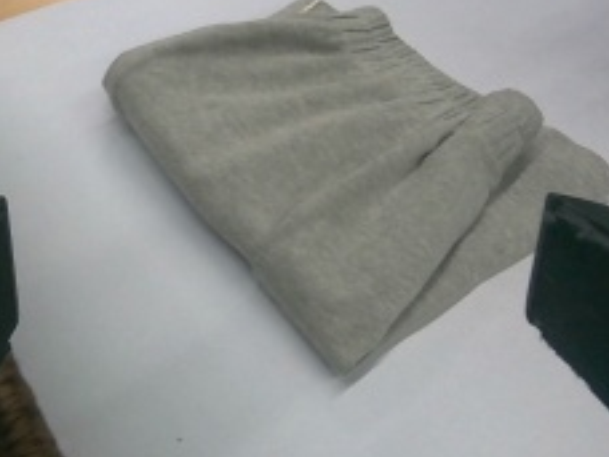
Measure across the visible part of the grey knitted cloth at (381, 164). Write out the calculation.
True span ≈ 18.5 cm
Endpoints: (260, 22), (480, 280)
Apparent span = √((480 − 260)² + (280 − 22)²) = 339 px
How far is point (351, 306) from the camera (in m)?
0.24
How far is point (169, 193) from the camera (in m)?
0.32
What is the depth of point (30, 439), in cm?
10.6
